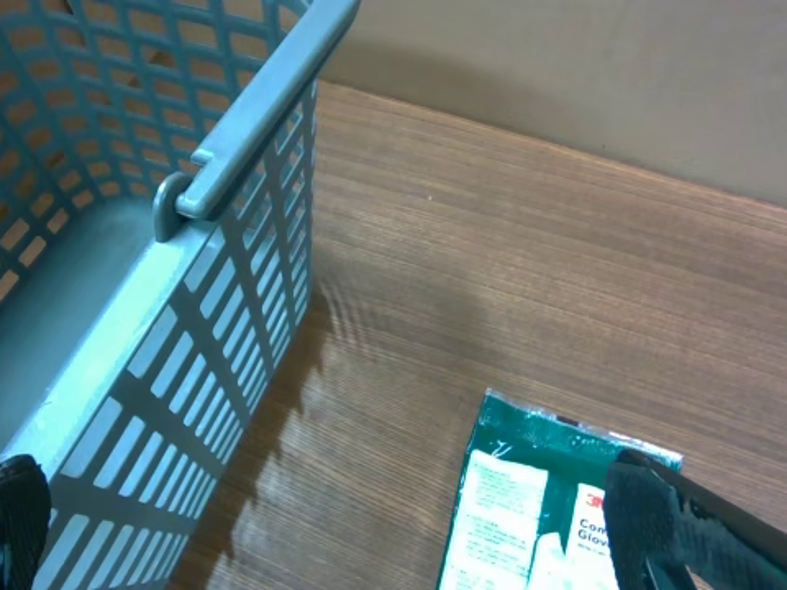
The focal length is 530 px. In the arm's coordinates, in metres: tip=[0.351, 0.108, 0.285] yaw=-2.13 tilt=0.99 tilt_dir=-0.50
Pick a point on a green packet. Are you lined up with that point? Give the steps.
Green packet: pixel (528, 531)
Going straight down, the gripper lands at: (362, 573)
Error right in the image ≈ 0.109 m
Error up in the image ≈ 0.023 m
Image right, in the arm's axes = (cos(yaw), sin(yaw)) = (cos(-2.13), sin(-2.13)) = (-0.531, -0.848)
Image up, in the arm's axes = (-sin(yaw), cos(yaw)) = (0.848, -0.531)
Move = error right × image right + error up × image up = 0.109 × (-0.531, -0.848) + 0.023 × (0.848, -0.531) = (-0.038, -0.105) m
Target = tip + move = (0.351, 0.108) + (-0.038, -0.105) = (0.313, 0.003) m
Length of the move = √((-0.038)² + (-0.105)²) = 0.112 m
Lined up (within 0.02 m)? 0.112 ≥ 0.02, so no
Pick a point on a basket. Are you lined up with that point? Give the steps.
Basket: pixel (58, 156)
Going straight down, the gripper lands at: (362, 573)
Error right in the image ≈ -0.230 m
Error up in the image ≈ 0.287 m
Image right, in the arm's axes = (cos(yaw), sin(yaw)) = (cos(-2.13), sin(-2.13)) = (-0.531, -0.848)
Image up, in the arm's axes = (-sin(yaw), cos(yaw)) = (0.848, -0.531)
Move = error right × image right + error up × image up = -0.230 × (-0.531, -0.848) + 0.287 × (0.848, -0.531) = (0.366, 0.043) m
Target = tip + move = (0.351, 0.108) + (0.366, 0.043) = (0.717, 0.151) m
Length of the move = √(0.366² + 0.043²) = 0.369 m
Lined up (within 0.02 m)? 0.369 ≥ 0.02, so no
